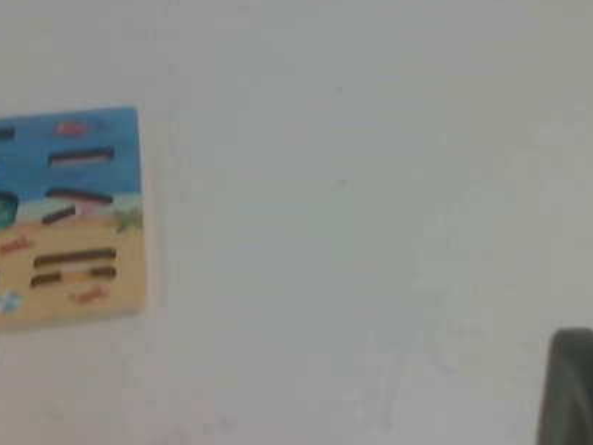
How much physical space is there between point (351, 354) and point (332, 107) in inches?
7.77

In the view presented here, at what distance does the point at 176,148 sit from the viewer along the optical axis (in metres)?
0.46

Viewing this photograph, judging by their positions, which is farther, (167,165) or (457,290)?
(167,165)

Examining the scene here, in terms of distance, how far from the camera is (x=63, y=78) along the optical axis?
53.7 centimetres

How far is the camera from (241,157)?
17.72 inches

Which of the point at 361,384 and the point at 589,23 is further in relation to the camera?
the point at 589,23

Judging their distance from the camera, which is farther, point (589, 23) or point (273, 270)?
point (589, 23)

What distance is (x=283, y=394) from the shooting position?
12.29 inches

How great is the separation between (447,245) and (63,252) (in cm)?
16.8

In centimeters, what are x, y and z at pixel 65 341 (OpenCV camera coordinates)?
(-9.0, 4.7, 34.0)

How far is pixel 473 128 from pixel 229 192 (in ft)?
0.44

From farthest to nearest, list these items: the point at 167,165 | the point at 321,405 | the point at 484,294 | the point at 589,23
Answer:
the point at 589,23
the point at 167,165
the point at 484,294
the point at 321,405

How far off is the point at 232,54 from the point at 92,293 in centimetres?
24.1

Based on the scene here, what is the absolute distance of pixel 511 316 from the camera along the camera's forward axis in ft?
1.12

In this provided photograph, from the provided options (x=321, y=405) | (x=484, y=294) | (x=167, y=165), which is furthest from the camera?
(x=167, y=165)

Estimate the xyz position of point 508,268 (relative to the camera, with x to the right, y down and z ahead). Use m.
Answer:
(0.087, 0.019, 0.365)

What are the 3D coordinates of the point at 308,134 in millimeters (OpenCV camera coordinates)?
(6, -47, 467)

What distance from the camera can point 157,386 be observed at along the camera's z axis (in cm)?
31.8

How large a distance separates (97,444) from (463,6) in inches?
16.41

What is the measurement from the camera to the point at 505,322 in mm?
338

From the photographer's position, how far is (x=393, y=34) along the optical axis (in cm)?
56.9

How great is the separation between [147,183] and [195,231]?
50mm

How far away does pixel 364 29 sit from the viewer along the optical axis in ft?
1.90
